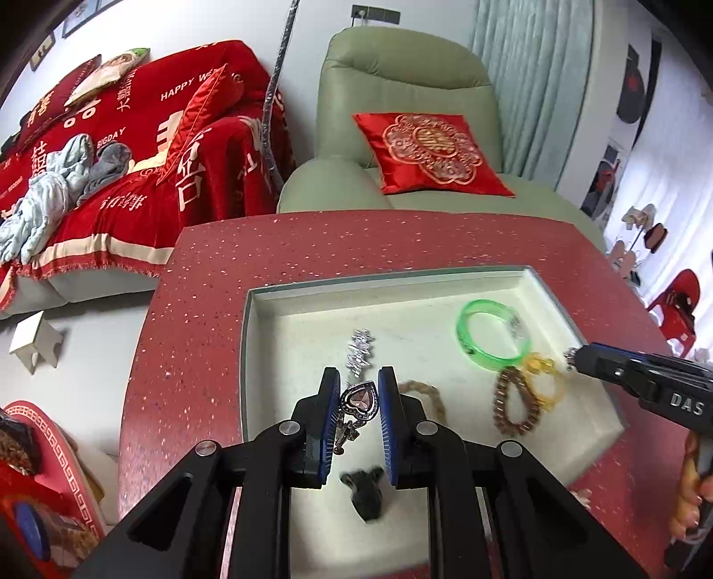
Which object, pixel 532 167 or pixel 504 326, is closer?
pixel 504 326

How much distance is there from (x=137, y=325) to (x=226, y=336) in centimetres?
94.9

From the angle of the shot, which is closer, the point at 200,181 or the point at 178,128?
the point at 200,181

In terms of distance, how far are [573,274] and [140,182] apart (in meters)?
1.17

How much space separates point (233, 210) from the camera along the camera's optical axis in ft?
1.98

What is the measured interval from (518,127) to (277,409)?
4.370 ft

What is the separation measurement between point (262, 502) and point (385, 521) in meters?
0.13

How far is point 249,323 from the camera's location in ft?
0.64

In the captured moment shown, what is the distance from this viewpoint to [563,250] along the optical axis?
0.38 meters

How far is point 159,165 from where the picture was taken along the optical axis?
0.75 metres

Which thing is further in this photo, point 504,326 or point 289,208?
point 289,208

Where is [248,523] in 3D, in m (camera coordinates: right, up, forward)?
(-0.024, -0.047, 0.042)

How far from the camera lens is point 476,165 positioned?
70.2cm

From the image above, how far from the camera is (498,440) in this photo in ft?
0.56

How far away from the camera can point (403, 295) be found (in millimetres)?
252

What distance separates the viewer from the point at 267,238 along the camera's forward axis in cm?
31.8

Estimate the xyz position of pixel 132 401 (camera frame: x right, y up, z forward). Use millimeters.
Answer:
(-192, -82, 163)

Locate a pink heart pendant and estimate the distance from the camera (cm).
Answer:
(359, 400), 12.3 cm
